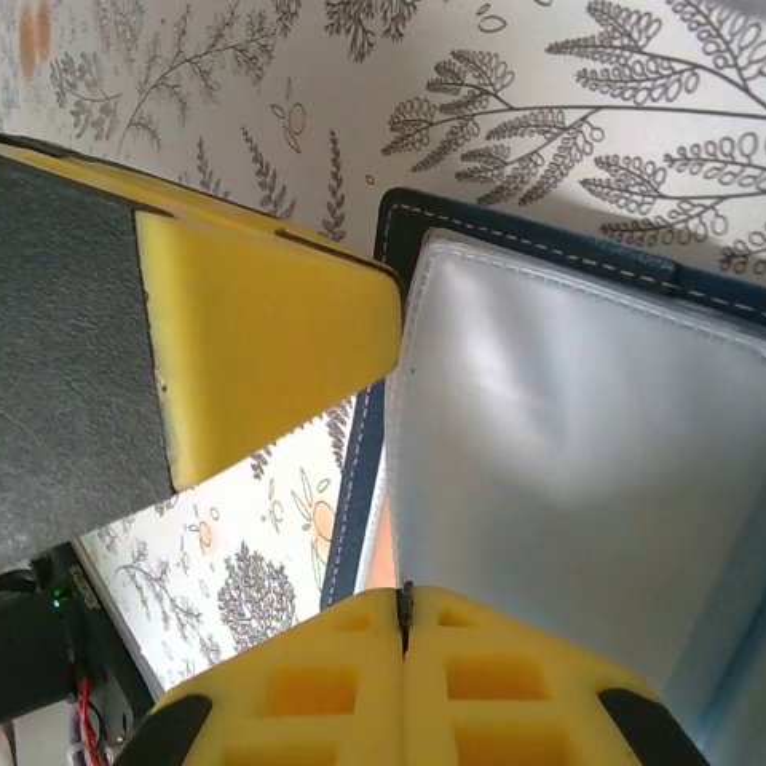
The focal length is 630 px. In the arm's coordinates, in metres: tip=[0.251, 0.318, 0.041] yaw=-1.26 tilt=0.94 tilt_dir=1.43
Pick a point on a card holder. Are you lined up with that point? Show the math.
Card holder: at (551, 241)
Going straight down, the gripper lands at: (515, 575)
Gap right in the picture ≈ 0.009 m
Gap up in the picture ≈ 0.057 m
Picture right, in the arm's axes = (cos(yaw), sin(yaw)) = (cos(-1.26), sin(-1.26)) = (0.306, -0.952)
Picture up, in the arm's axes = (-sin(yaw), cos(yaw)) = (0.952, 0.306)
Move = gap right × picture right + gap up × picture up = 0.009 × (0.306, -0.952) + 0.057 × (0.952, 0.306) = (0.057, 0.009) m
Goal = tip + move = (0.251, 0.318) + (0.057, 0.009) = (0.308, 0.327) m
Length of the move = √(0.057² + 0.009²) = 0.058 m
Lined up (within 0.02 m)? 0.058 ≥ 0.02, so no
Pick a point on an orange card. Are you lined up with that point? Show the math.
Orange card: at (379, 559)
Going straight down, the gripper lands at: (515, 575)
Gap right in the picture ≈ -0.040 m
Gap up in the picture ≈ -0.008 m, ignoring height (the point only appears above the landing spot because of the viewpoint)
Picture right, in the arm's axes = (cos(yaw), sin(yaw)) = (cos(-1.26), sin(-1.26)) = (0.306, -0.952)
Picture up, in the arm's axes = (-sin(yaw), cos(yaw)) = (0.952, 0.306)
Move = gap right × picture right + gap up × picture up = -0.040 × (0.306, -0.952) + (-0.008) × (0.952, 0.306) = (-0.020, 0.036) m
Goal = tip + move = (0.251, 0.318) + (-0.020, 0.036) = (0.231, 0.354) m
Length of the move = √((-0.020)² + 0.036²) = 0.041 m
Lined up (within 0.02 m)? 0.041 ≥ 0.02, so no
